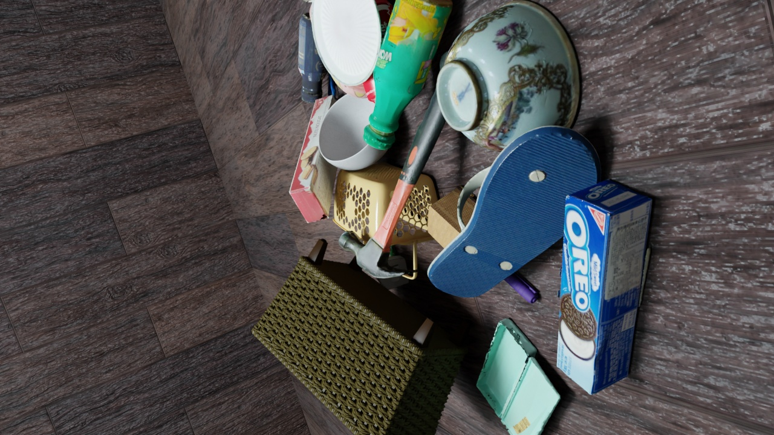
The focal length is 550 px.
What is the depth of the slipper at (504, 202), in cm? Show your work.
Edge pixels: (571, 129), (462, 297)
Real size across the view ≈ 23.0 cm
Apparent size = √((571 − 462)² + (297 − 129)²) = 200 px
Distance = focal length × real size / apparent size = 550 × 23.0 / 200 = 63.2 cm
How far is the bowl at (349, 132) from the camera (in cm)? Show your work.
Edge pixels: (349, 94), (349, 170)
Real size across the view ≈ 12.4 cm
Apparent size = 170 − 94 = 76 px
Distance = focal length × real size / apparent size = 550 × 12.4 / 76 = 89.7 cm
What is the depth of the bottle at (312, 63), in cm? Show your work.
Edge pixels: (305, 13), (314, 102)
Real size across the view ≈ 16.5 cm
Apparent size = √((314 − 305)² + (102 − 13)²) = 89 px
Distance = focal length × real size / apparent size = 550 × 16.5 / 89 = 102.0 cm
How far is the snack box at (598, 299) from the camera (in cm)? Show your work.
Edge pixels: (610, 179), (591, 393)
Real size across the view ≈ 22.1 cm
Apparent size = √((610 − 591)² + (393 − 179)²) = 215 px
Distance = focal length × real size / apparent size = 550 × 22.1 / 215 = 56.5 cm
